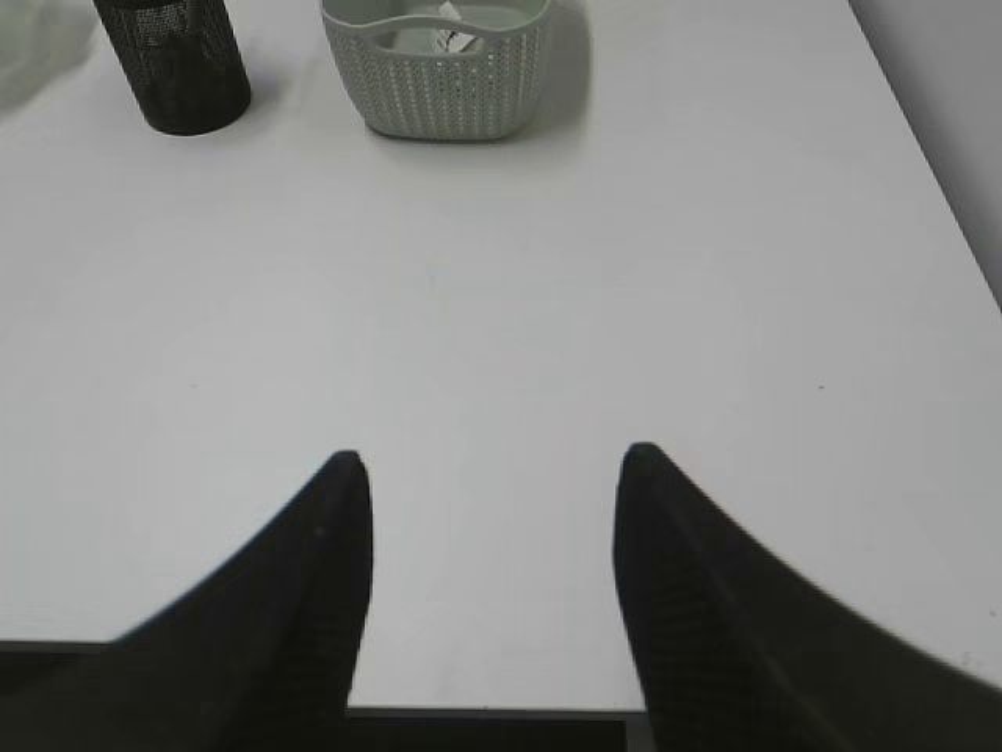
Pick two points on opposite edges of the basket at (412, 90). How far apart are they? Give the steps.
True size: about 13.3 cm
Edge pixels: (338, 70), (545, 70)
Size in pixels = 545 - 338 = 207 px
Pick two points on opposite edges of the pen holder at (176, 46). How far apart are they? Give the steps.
True size: about 7.5 cm
Edge pixels: (126, 74), (234, 38)
Size in pixels = sqrt((234 - 126)^2 + (74 - 38)^2) = 114 px
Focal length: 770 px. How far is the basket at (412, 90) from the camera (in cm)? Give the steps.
Depth = focal length * true size / size in pixels = 770 * 13.3 / 207 = 49.5 cm
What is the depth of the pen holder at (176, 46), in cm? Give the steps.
Depth = focal length * true size / size in pixels = 770 * 7.5 / 114 = 50.7 cm
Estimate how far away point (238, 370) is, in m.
0.41
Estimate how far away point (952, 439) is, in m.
0.38
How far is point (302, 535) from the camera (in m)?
0.09
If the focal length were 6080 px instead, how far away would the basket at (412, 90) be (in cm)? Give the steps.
Depth = focal length * true size / size in pixels = 6080 * 13.3 / 207 = 390.6 cm
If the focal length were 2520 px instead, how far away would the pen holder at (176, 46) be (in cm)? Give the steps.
Depth = focal length * true size / size in pixels = 2520 * 7.5 / 114 = 165.8 cm
